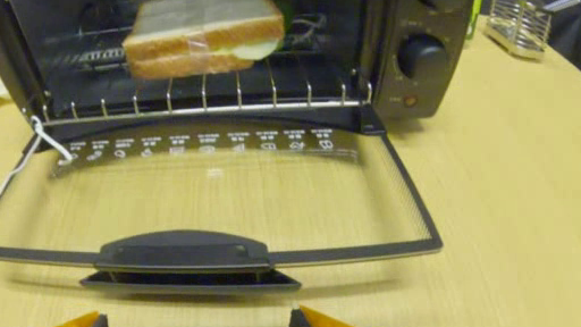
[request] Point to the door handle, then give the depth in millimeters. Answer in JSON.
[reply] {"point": [184, 254], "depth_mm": 155}
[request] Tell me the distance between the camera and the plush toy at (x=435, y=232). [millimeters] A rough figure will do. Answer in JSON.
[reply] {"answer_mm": null}
